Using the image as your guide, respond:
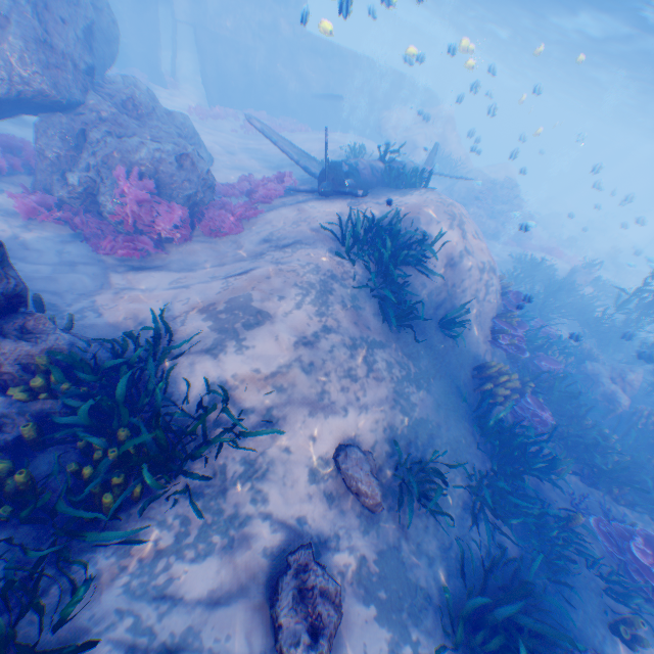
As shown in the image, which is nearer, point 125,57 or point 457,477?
point 457,477

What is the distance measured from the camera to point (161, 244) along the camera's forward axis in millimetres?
9133

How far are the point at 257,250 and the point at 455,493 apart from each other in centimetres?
733

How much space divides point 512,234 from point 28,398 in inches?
1140

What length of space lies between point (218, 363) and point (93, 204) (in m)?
6.82

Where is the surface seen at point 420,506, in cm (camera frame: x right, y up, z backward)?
(182, -348, -635)

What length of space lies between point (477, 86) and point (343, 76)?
16114 mm

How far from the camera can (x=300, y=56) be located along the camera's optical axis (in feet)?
84.9

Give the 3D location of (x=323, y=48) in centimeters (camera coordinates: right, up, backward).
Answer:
(-29, 2254, -2647)

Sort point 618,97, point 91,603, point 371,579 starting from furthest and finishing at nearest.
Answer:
point 618,97
point 371,579
point 91,603

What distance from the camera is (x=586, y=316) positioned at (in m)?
15.9

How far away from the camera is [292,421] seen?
576 cm

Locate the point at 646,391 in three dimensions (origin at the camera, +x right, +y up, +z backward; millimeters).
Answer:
(11940, -2426, -12227)

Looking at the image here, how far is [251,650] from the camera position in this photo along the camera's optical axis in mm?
3902

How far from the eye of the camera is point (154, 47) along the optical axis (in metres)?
21.1

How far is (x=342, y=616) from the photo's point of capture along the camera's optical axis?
4.67m

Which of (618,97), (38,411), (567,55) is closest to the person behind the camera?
(38,411)

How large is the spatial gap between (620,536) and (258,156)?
68.2 ft

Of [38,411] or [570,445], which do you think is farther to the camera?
[570,445]

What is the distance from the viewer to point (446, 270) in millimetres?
9344

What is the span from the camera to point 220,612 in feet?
13.4

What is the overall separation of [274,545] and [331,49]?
33.9m

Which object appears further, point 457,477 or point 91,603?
point 457,477
